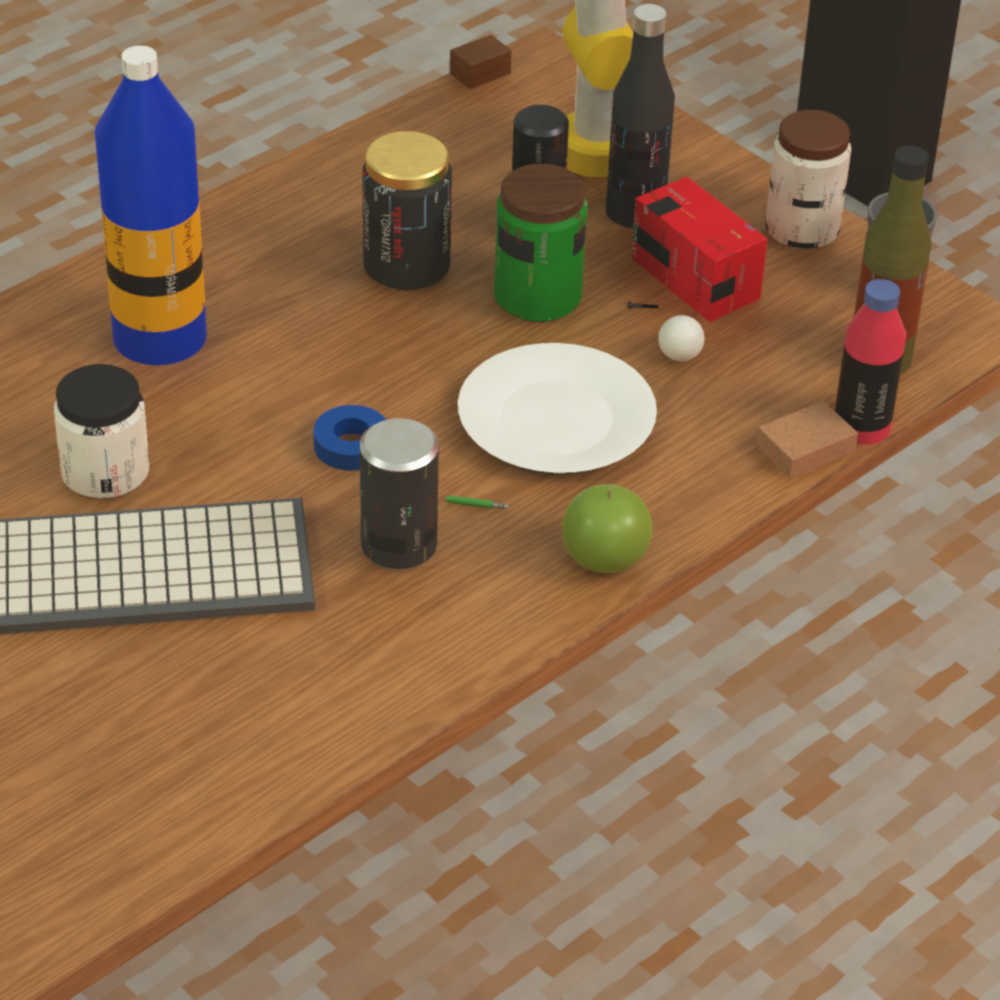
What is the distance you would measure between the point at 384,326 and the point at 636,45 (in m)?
0.358

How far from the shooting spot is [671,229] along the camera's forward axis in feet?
8.506

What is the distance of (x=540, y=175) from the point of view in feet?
8.359

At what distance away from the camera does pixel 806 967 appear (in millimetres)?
3050

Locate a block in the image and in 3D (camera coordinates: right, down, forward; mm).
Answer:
[480,61], at (-20, -460, 2867)

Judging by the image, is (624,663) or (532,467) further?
(624,663)

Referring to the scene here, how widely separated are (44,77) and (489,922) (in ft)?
5.951

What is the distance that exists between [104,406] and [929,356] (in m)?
0.782

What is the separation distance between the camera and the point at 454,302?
102.95 inches

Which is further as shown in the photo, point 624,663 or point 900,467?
point 900,467

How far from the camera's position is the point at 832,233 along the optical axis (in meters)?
2.684

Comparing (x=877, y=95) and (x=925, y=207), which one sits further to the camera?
(x=877, y=95)

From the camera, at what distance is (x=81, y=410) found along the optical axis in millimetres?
2335

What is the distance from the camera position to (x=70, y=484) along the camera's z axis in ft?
7.853

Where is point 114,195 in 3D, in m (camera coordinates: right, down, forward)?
(-0.341, -0.269, 2.413)

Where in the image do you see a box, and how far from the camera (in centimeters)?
(698, 248), 256.7 centimeters

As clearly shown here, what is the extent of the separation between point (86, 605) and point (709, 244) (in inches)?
27.52

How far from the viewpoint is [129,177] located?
2391 mm

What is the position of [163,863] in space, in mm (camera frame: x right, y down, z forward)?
(-258, 279, 2096)
